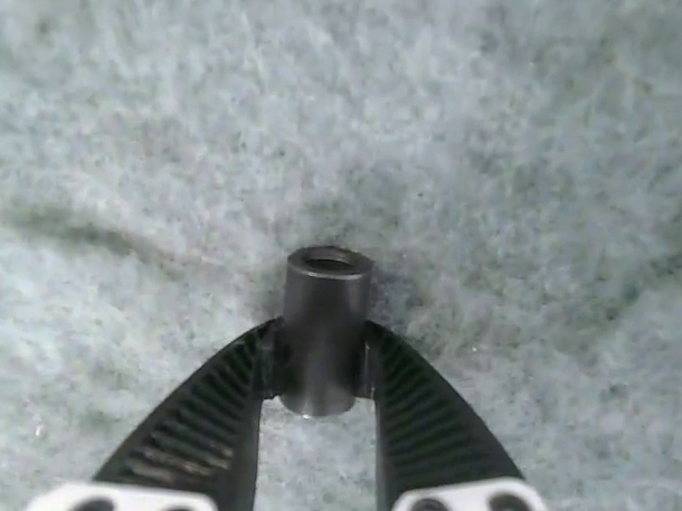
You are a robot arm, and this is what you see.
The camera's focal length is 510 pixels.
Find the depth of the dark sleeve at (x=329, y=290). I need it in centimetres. 10.5
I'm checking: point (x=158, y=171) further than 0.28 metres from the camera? No
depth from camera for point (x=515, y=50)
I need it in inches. 4.1
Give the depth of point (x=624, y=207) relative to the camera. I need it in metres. 0.115
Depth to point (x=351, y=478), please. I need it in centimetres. 14.6
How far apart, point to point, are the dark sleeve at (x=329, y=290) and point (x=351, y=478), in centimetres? 7.0
